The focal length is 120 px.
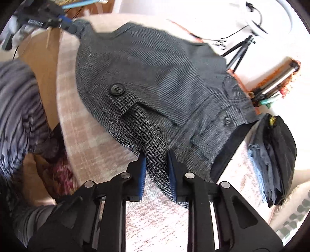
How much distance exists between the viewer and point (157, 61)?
8.21 inches

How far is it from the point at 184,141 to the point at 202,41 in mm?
566

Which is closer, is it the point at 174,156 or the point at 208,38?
the point at 174,156

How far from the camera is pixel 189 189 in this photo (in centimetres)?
6.6

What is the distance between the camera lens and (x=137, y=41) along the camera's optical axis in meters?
0.223

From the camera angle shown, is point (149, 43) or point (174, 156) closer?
point (174, 156)

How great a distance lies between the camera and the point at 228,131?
0.202m

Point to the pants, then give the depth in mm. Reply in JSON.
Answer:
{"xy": [155, 78], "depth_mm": 190}

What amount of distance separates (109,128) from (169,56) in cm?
18.9

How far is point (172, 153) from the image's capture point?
0.345 ft

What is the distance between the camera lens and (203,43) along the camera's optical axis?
37.2cm

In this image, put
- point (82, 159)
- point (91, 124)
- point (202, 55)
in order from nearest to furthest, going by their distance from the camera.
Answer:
point (82, 159) → point (91, 124) → point (202, 55)

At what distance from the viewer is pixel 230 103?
0.233 meters

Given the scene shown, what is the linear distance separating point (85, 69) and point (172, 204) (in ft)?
0.748

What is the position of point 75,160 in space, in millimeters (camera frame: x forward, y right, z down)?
(120, -99, 47)

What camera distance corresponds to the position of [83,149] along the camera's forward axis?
12.9 centimetres

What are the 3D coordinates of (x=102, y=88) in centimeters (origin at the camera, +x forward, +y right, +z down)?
(13.3, -6.4, -4.1)

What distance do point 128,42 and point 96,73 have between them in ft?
0.431
